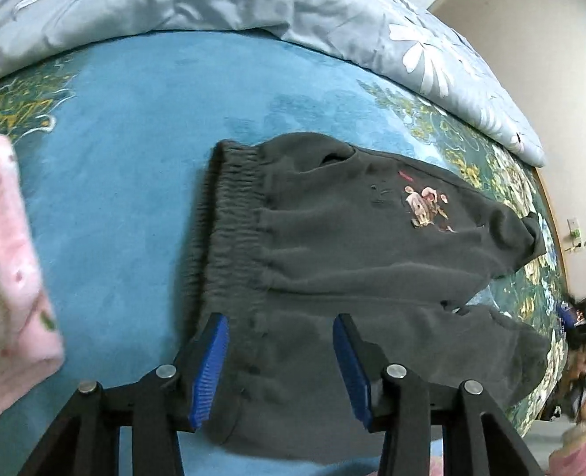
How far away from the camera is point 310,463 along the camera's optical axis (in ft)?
0.624

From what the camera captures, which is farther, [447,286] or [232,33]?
[232,33]

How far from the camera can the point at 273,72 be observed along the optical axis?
323 millimetres

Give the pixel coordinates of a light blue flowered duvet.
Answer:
(280, 4)

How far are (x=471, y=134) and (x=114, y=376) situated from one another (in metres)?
0.767

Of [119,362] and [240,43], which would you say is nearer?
[119,362]

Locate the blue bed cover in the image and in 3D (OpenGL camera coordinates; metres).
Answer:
[116, 177], at (-0.162, 0.059, -0.207)

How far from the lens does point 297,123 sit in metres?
0.305

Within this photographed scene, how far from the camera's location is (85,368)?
151 mm

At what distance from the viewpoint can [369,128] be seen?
35.4 cm

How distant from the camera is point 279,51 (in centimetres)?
34.5

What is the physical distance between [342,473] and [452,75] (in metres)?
0.718

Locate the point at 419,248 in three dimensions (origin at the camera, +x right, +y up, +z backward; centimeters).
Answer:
(14.6, -1.1, -29.0)

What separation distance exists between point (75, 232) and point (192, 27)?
13.20 inches

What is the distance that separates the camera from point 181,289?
204mm

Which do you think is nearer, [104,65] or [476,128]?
[104,65]

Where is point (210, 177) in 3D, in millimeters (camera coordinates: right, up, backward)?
(-74, 56, -235)

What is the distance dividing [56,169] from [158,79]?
0.158 m

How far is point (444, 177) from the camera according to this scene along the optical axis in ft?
1.202
